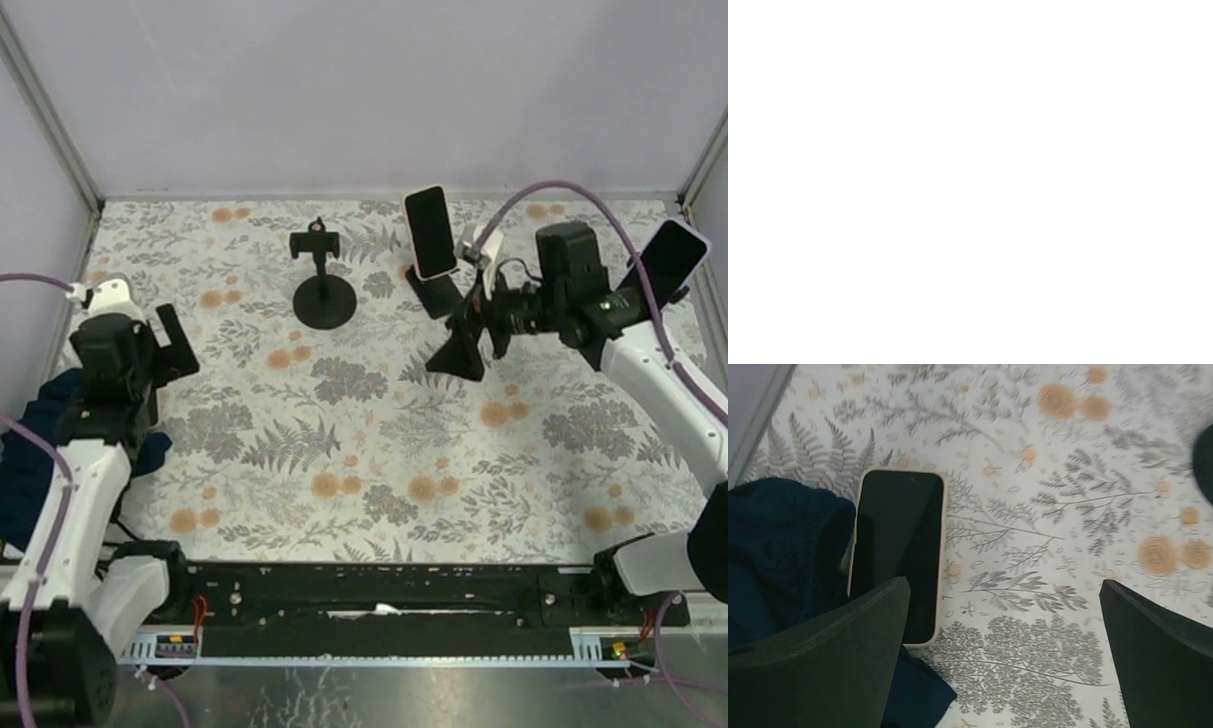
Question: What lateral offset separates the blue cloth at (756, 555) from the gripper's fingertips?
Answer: 17.1 centimeters left.

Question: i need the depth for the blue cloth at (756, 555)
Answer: 22.7 centimeters.

